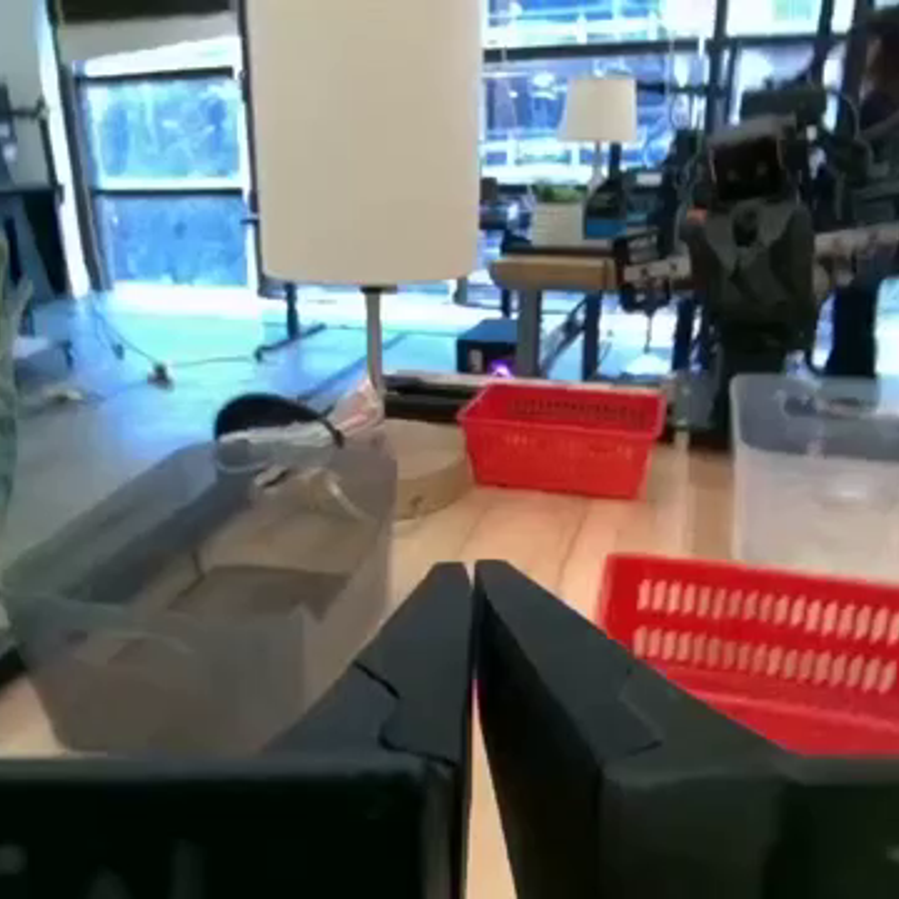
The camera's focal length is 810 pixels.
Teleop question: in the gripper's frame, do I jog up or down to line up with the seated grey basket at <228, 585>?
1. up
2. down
2.
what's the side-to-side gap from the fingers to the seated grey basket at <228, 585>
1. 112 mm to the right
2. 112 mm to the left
2.
